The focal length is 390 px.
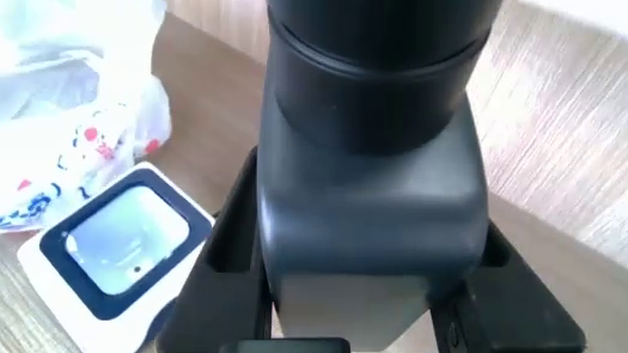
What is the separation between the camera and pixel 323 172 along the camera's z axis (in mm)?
67

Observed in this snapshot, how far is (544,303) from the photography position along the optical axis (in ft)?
0.26

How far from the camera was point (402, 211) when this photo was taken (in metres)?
0.07

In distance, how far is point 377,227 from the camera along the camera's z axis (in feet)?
0.22

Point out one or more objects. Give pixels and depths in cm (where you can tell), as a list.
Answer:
- white barcode scanner [116, 250]
- bottle [373, 135]: 6.4 cm

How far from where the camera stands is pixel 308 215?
0.07 meters

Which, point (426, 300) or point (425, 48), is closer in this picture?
point (425, 48)

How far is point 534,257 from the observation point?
339 mm

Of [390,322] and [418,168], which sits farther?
[390,322]

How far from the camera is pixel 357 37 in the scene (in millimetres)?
50

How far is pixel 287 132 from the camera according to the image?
70 mm

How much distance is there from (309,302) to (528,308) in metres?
0.04

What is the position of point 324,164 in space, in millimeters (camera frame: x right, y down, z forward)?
(2, -2, 68)

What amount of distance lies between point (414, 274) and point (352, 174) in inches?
0.86

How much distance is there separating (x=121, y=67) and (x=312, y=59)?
0.32 meters

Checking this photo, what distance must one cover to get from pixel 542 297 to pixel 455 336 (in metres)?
0.02

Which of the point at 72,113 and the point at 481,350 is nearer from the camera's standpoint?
the point at 481,350

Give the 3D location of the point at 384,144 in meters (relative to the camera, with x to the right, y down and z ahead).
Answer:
(0.012, -0.005, 0.066)
